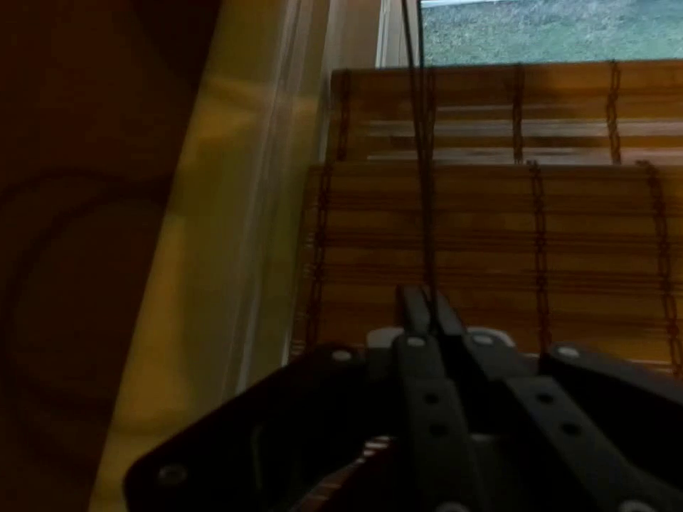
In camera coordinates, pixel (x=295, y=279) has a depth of 259 mm.
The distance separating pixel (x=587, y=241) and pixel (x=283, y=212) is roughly 145 mm.
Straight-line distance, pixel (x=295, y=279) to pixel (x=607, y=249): 146 mm.
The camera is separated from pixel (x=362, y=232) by 265 mm.
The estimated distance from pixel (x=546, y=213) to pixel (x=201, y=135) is 172 mm.
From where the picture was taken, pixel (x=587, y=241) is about 245 mm away.
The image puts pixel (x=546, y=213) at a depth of 252 mm.
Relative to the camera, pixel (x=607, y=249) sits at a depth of 242 mm.
